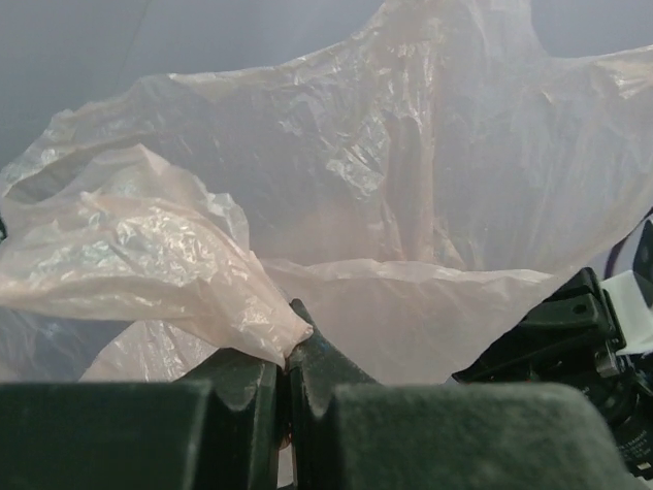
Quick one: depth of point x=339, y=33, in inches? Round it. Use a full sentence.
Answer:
Point x=339, y=33 has a depth from the camera of 26 in.
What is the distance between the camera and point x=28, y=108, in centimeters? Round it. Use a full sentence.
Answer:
The distance from the camera to point x=28, y=108 is 65 cm.
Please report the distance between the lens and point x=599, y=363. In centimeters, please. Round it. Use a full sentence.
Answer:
In this image, the depth of point x=599, y=363 is roughly 27 cm.
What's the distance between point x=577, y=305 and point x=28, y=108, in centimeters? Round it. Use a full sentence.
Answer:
As the crow flies, point x=577, y=305 to point x=28, y=108 is 75 cm.
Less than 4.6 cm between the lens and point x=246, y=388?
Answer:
No.
